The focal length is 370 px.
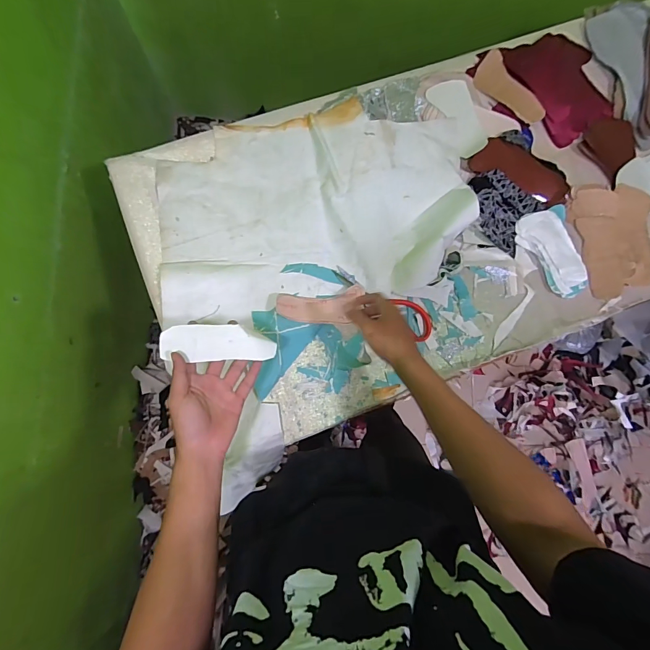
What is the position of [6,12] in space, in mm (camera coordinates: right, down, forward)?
(-551, -542, 644)

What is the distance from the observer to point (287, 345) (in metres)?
0.675

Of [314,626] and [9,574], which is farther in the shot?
[9,574]

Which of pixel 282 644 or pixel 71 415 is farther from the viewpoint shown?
pixel 71 415

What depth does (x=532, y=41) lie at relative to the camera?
766 mm

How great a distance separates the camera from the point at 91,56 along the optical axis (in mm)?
894

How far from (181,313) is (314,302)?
0.785 feet

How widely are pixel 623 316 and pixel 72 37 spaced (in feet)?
6.744

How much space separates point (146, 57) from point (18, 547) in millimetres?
1303

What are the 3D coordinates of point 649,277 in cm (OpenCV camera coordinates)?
(61.5, -9.0, 70.7)

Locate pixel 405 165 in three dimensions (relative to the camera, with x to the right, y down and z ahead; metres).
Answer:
(0.154, -0.304, 0.711)

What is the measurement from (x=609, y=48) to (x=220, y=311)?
94.2cm

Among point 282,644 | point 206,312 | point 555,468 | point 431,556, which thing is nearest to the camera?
point 282,644

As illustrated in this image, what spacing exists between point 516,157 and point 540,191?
8.1cm

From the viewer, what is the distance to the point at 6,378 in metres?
0.663

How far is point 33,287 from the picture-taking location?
73.0 cm

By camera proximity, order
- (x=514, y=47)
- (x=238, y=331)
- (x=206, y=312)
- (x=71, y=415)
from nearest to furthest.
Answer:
(x=238, y=331) → (x=206, y=312) → (x=514, y=47) → (x=71, y=415)

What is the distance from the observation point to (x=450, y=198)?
0.713 m

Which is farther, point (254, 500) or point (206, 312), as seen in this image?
point (206, 312)

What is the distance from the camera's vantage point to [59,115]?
78.9 cm

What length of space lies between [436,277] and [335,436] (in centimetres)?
90.6

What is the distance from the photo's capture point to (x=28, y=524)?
28.68 inches

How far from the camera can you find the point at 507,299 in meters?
0.735
